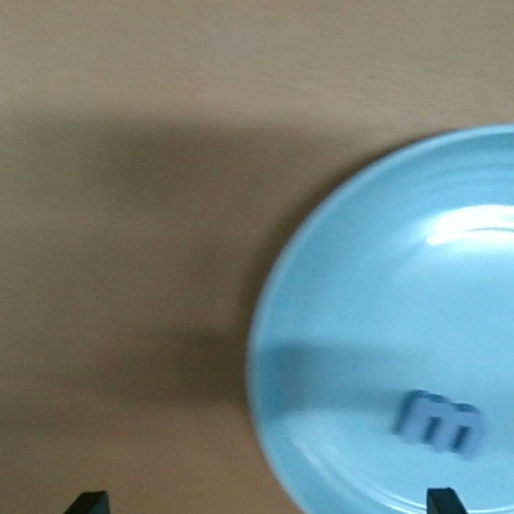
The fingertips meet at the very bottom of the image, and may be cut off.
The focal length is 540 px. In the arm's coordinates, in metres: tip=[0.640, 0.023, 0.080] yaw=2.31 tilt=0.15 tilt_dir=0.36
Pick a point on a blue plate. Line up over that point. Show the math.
Blue plate: pixel (500, 320)
Spot straight below the gripper: (287, 399)
Offset right in the image ≈ 0.091 m
Offset up in the image ≈ 0.032 m
Image right, in the arm's axes = (cos(yaw), sin(yaw)) = (cos(2.31), sin(2.31)) = (-0.674, 0.739)
Image up, in the arm's axes = (-sin(yaw), cos(yaw)) = (-0.739, -0.674)
Move = offset right * image right + offset up * image up = 0.091 * (-0.674, 0.739) + 0.032 * (-0.739, -0.674) = (-0.085, 0.046) m
Target = tip + move = (0.640, 0.023) + (-0.085, 0.046) = (0.555, 0.069) m
Length of the move = sqrt((-0.085)^2 + 0.046^2) = 0.097 m
Lined up before the move (within 0.02 m)? 0.097 >= 0.02, so no
